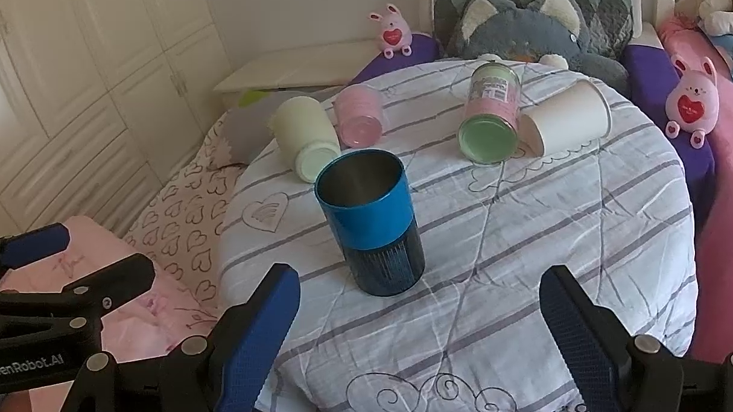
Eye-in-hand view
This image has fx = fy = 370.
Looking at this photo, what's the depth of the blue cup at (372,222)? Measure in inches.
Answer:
I'd estimate 9.8 in.
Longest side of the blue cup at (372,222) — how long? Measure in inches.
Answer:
It's about 4.8 in long.
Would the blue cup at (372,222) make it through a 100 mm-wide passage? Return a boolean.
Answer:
true
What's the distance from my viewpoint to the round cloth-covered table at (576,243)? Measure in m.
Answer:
That's 0.304 m.
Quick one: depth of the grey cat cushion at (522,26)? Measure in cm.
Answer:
Depth: 98.4 cm.
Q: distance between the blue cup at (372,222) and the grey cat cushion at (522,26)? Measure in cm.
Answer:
They're about 92.4 cm apart.
